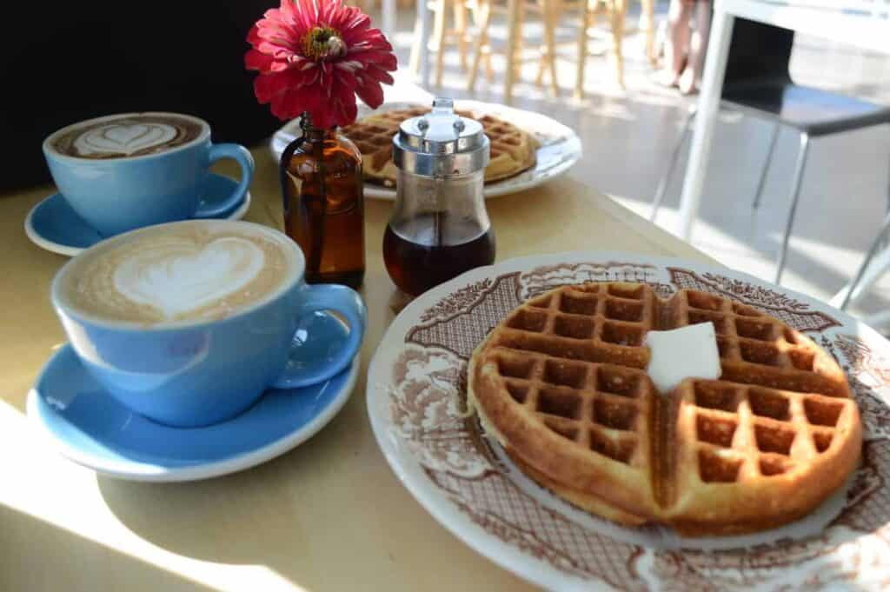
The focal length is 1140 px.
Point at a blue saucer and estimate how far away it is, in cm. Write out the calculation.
Pixel: (175, 446)
Opposite edges: (38, 428), (348, 398)
Apparent size = √((348 - 38)² + (428 - 398)²) = 311 px
Actual size ≈ 15.9 cm
Depth = focal length × actual size / apparent size = 1140 × 15.9 / 311 = 58.3 cm
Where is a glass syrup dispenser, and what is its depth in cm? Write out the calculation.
Pixel: (439, 201)
Opposite edges: (428, 289), (448, 100)
Apparent size = √((448 - 428)² + (289 - 100)²) = 190 px
Actual size ≈ 11.7 cm
Depth = focal length × actual size / apparent size = 1140 × 11.7 / 190 = 70.2 cm
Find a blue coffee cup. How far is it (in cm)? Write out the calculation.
Pixel: (211, 348)
Opposite edges: (77, 354), (363, 329)
Apparent size = √((363 - 77)² + (354 - 329)²) = 287 px
Actual size ≈ 14.2 cm
Depth = focal length × actual size / apparent size = 1140 × 14.2 / 287 = 56.4 cm
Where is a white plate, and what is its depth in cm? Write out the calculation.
Pixel: (531, 122)
Opposite edges: (272, 138), (580, 149)
Apparent size = √((580 - 272)² + (149 - 138)²) = 308 px
Actual size ≈ 24.9 cm
Depth = focal length × actual size / apparent size = 1140 × 24.9 / 308 = 92.2 cm
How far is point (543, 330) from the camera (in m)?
0.668
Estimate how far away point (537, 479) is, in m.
0.569
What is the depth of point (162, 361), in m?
0.548
